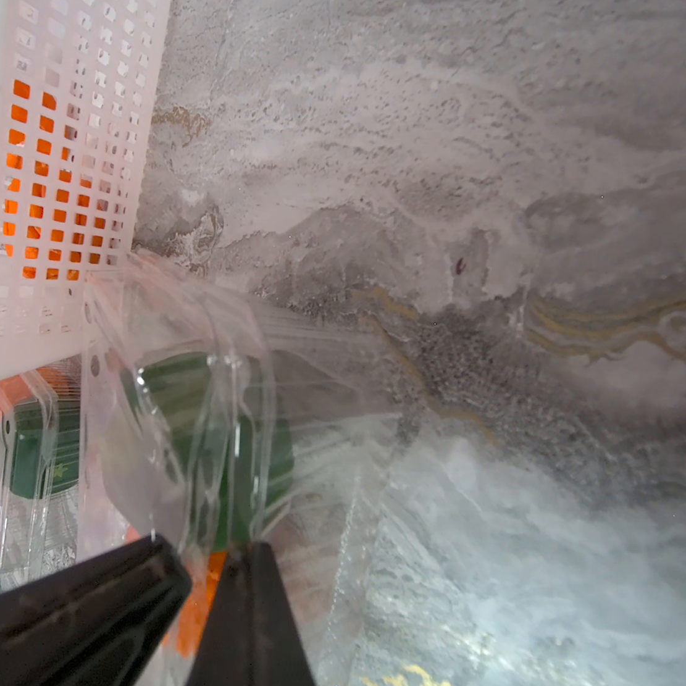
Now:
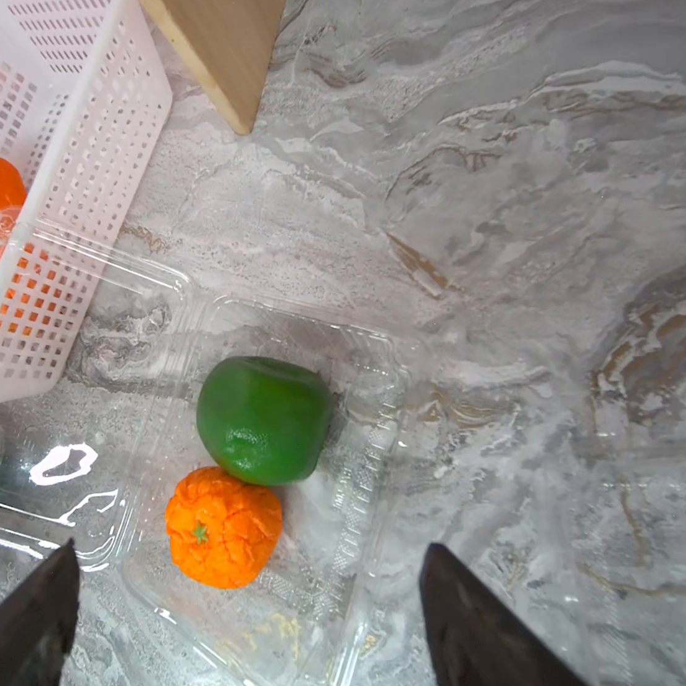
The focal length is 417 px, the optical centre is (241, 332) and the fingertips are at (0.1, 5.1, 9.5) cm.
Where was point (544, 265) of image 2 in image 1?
out of view
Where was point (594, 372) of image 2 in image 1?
out of view
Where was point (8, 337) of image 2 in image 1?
[49, 286]
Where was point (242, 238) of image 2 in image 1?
[306, 65]
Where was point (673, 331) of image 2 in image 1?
out of view
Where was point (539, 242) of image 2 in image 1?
out of view
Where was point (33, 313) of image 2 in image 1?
[74, 253]
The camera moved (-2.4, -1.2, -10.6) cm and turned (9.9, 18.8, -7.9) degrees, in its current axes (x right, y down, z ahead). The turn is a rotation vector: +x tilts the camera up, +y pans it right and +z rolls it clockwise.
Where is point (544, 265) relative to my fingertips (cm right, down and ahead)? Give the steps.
In image 1: out of view, so can't triangulate
Depth: about 22.3 cm
Right of the camera: about 16.2 cm
Down from the camera: about -3.4 cm
From the fingertips = (right, down, depth) - fingertips = (16.2, -3.4, 22.3) - (0.1, 5.1, 9.5) = (16.1, -8.5, 12.8) cm
Is that point where the fingertips would close? no
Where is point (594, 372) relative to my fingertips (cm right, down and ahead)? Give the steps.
In image 1: out of view, so can't triangulate
Depth: about 20.4 cm
Right of the camera: about 17.3 cm
Down from the camera: about 1.8 cm
From the fingertips = (right, down, depth) - fingertips = (17.3, 1.8, 20.4) - (0.1, 5.1, 9.5) = (17.2, -3.3, 10.9) cm
Is that point where the fingertips would close? no
